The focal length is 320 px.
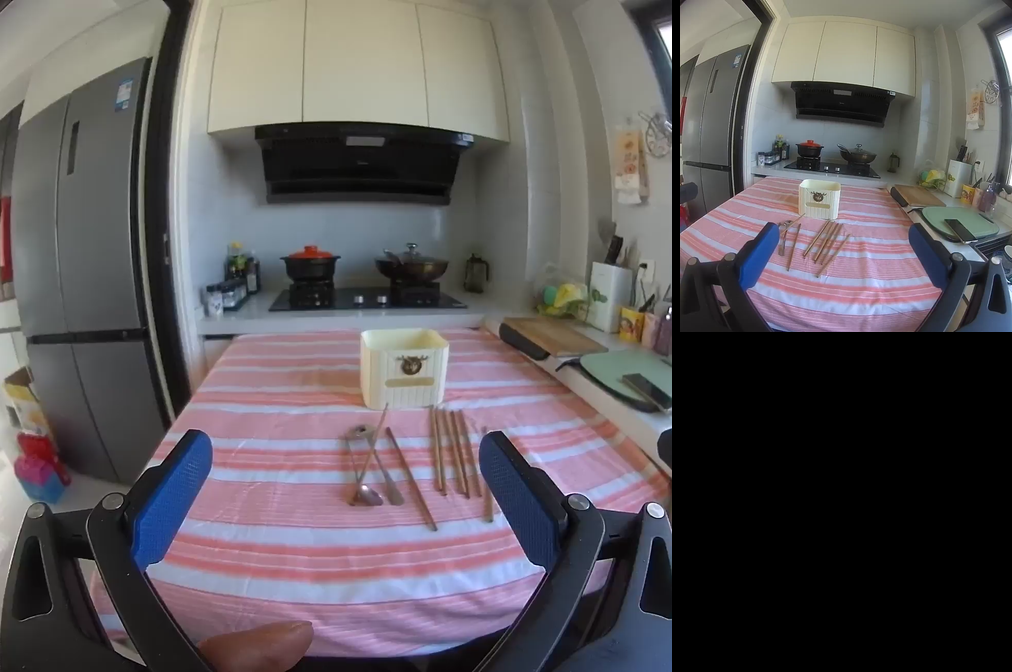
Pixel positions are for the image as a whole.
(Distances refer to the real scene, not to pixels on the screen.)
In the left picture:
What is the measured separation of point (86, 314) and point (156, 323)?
361 mm

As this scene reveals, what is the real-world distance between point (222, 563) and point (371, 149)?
145.1 centimetres

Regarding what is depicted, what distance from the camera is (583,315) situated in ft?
3.149

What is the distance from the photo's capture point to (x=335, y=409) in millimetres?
615

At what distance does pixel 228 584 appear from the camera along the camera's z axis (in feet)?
0.816

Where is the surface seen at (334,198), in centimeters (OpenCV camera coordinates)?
(-1.1, -64.6, 140.3)

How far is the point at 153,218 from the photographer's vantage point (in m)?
0.853

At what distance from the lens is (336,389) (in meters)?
0.692

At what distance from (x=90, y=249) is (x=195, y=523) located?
3.508ft

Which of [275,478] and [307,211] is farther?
[307,211]

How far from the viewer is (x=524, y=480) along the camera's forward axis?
7.3 cm

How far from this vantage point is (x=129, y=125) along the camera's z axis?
75.7cm

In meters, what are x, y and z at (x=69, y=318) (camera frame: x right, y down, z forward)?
(-1.081, -0.079, 0.959)

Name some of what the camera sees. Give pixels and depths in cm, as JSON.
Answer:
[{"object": "cream utensil holder", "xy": [405, 366], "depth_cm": 57.9}, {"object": "striped tablecloth", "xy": [254, 414], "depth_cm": 59.7}, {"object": "long chopstick", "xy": [412, 478], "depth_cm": 41.9}]

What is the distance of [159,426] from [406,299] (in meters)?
1.122

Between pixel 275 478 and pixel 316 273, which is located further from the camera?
pixel 316 273

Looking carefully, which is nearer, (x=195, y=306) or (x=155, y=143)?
(x=155, y=143)

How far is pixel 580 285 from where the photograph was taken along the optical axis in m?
0.904
